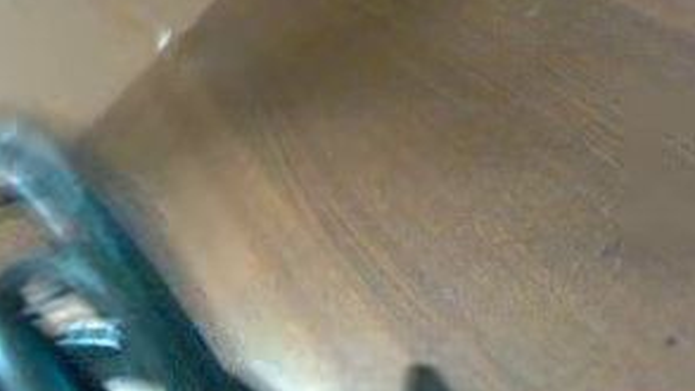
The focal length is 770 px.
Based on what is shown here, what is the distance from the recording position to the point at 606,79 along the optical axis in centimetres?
52.5

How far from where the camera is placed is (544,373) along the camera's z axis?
44.7 cm

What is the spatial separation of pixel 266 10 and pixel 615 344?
52.3 centimetres

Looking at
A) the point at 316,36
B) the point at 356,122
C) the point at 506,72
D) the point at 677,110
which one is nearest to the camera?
the point at 677,110

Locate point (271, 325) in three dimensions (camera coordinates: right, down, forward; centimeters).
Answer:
(-5.7, 9.6, 57.8)

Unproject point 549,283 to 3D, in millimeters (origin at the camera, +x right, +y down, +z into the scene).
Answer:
(121, 52, 473)

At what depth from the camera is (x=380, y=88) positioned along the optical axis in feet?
2.117

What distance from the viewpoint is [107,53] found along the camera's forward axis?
33.83 inches

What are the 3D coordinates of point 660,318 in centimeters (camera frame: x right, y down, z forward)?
(16.8, 6.6, 42.7)

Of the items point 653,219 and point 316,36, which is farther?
point 316,36

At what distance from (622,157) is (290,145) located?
0.288 meters

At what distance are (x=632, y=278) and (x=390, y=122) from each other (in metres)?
0.239

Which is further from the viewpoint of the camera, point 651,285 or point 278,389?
point 278,389

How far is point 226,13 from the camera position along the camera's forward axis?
33.52 inches

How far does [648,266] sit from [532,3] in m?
0.246

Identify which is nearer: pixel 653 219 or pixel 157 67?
pixel 653 219

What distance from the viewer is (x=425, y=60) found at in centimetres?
63.3

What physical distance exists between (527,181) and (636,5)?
152 millimetres

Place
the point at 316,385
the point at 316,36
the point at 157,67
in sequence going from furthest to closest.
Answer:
the point at 157,67, the point at 316,36, the point at 316,385

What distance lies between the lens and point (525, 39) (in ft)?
1.921

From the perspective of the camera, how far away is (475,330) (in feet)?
1.590

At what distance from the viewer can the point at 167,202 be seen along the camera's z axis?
0.729m

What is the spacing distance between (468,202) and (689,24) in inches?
7.37
